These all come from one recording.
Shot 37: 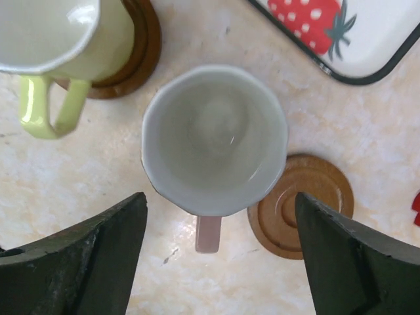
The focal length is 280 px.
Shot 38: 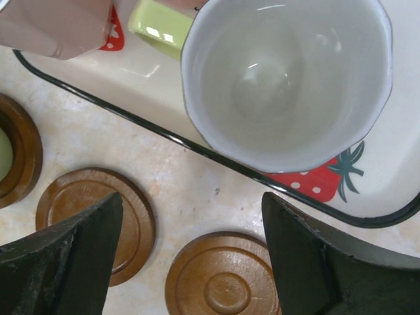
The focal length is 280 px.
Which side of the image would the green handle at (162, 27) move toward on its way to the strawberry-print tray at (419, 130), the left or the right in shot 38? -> Right
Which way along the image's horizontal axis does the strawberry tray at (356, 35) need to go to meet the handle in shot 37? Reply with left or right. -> Left
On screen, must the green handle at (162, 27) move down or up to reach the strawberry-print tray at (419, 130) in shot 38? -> Down
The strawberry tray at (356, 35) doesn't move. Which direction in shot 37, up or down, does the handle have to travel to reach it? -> Up
